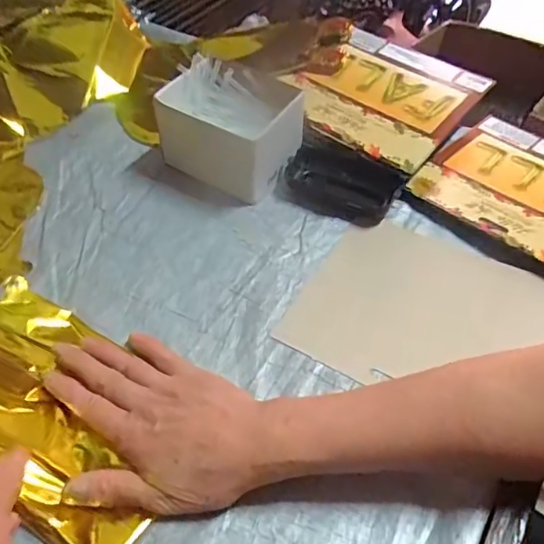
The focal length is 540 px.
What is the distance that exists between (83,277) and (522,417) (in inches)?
14.16

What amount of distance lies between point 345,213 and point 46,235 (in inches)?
11.08

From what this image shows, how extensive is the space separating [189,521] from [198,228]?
26.0 centimetres

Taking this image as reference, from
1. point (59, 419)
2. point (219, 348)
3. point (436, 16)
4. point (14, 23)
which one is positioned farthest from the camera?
point (436, 16)

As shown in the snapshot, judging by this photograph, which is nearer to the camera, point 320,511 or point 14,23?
point 320,511

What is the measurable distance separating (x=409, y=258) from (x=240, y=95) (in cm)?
23.2

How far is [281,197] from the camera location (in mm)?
536

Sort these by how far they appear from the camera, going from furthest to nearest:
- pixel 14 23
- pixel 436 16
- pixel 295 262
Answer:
pixel 436 16
pixel 14 23
pixel 295 262

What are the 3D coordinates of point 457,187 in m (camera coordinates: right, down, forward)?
(0.178, -0.081, 0.520)

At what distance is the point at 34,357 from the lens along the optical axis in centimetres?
41.0

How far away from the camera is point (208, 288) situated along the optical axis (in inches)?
18.29

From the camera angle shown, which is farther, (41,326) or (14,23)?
(14,23)

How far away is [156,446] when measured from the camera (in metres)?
0.346

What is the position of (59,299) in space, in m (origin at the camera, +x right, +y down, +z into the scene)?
(-0.180, 0.023, 0.459)

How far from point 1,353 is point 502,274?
1.349 feet

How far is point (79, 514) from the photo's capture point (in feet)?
1.129

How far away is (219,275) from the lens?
1.555 feet

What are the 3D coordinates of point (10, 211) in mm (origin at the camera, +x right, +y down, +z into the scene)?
(-256, -60, 530)

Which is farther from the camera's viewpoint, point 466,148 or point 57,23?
point 57,23

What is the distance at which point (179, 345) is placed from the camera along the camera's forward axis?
0.431 m

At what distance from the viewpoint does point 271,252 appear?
0.493 m

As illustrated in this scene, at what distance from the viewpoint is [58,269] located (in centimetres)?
48.1

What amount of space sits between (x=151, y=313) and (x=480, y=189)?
326mm
